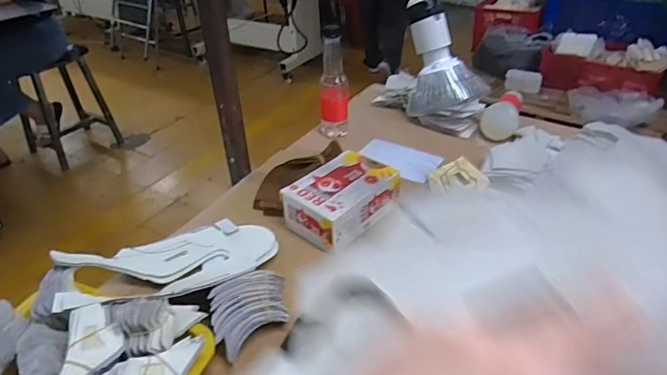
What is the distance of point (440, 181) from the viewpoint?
783 mm

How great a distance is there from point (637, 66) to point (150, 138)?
239.6 cm

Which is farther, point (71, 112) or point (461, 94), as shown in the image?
point (71, 112)

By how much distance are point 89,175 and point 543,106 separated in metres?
2.286

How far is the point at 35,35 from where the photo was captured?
1895 millimetres

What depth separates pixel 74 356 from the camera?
446 millimetres

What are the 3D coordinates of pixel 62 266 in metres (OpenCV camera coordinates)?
(-0.331, 0.097, 0.571)

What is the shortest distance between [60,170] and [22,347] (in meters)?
1.881

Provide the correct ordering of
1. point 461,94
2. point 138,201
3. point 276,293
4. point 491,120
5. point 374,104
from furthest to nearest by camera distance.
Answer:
1. point 138,201
2. point 374,104
3. point 491,120
4. point 276,293
5. point 461,94

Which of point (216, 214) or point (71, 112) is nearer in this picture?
point (216, 214)

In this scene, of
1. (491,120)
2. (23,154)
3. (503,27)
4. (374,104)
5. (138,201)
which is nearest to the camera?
(491,120)

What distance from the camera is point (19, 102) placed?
2032 mm

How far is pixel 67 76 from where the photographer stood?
2213 mm

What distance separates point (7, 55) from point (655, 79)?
2.890 meters

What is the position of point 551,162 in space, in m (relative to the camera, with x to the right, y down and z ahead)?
(0.364, -0.042, 0.780)

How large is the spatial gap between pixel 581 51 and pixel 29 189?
264.6 cm

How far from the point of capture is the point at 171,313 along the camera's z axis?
0.490 metres

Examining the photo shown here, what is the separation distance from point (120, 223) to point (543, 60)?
2143mm

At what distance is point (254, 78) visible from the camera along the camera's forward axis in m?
2.745

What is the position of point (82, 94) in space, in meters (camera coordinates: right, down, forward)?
(-1.222, -0.454, 2.267)

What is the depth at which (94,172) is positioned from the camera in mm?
2178

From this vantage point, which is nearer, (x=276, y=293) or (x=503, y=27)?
(x=276, y=293)

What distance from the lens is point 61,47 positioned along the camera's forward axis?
6.400 feet
